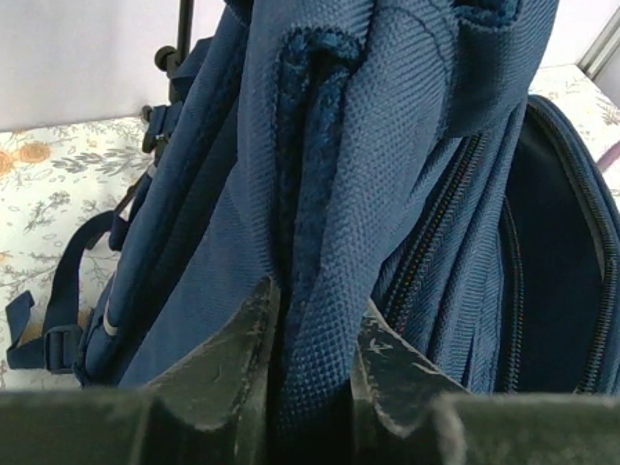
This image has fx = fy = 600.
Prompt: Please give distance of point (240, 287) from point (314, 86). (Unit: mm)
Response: approx 50mm

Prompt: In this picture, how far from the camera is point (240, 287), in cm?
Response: Looks like 12.8cm.

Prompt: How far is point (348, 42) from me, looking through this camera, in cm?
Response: Roughly 9.3cm from the viewpoint.

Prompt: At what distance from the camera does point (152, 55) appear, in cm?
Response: Estimated at 60.0cm.

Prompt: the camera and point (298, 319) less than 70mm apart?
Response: No

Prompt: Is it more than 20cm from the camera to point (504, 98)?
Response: No

